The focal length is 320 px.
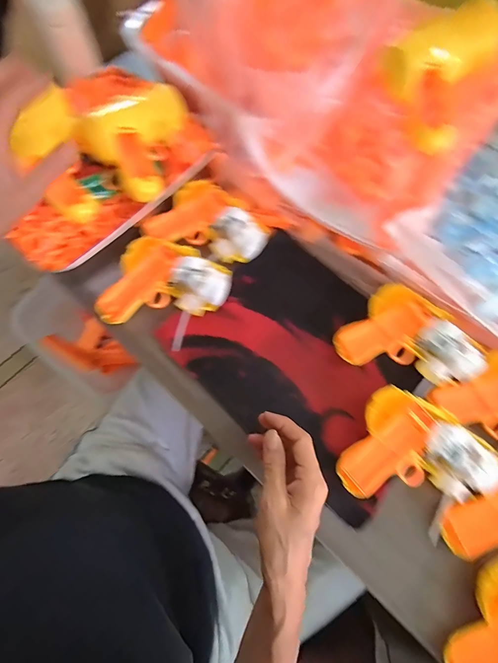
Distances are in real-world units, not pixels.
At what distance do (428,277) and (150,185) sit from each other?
359 millimetres

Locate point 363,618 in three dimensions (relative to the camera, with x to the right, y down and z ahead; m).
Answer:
(0.160, 0.399, 0.448)

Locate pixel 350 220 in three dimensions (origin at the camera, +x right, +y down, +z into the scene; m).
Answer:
(0.126, -0.139, 0.402)

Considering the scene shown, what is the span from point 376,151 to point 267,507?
0.393 m

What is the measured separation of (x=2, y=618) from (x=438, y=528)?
0.367 m

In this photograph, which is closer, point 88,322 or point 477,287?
point 477,287

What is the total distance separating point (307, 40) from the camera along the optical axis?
35.7 centimetres

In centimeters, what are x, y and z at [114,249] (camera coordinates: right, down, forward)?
(-18.3, -11.2, 43.9)

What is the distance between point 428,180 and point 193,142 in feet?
0.972

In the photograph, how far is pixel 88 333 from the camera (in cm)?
64.3

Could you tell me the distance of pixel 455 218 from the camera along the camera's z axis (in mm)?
372

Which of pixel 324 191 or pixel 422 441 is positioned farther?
pixel 324 191

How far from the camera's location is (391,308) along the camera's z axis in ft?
1.302

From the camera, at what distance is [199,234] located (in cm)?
43.6

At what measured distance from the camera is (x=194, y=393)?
0.412 meters

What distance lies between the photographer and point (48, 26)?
41.6 centimetres

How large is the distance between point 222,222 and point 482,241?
31.0 centimetres

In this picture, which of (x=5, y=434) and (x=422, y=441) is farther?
(x=5, y=434)

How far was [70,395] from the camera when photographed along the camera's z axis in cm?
105.6

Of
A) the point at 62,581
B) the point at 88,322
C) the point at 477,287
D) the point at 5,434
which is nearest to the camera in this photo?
the point at 62,581

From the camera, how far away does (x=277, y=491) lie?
0.903ft

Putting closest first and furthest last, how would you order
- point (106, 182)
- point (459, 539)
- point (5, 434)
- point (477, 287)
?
1. point (459, 539)
2. point (477, 287)
3. point (106, 182)
4. point (5, 434)

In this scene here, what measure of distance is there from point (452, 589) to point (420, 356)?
237 millimetres
